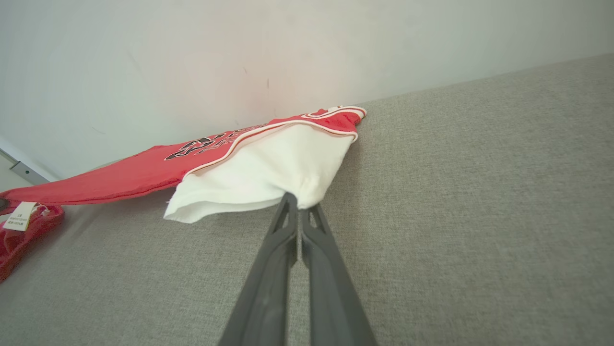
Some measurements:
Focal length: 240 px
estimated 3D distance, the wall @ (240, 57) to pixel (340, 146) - 35.3 centimeters
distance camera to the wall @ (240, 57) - 43.7 centimeters
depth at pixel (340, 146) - 18.2 centimeters
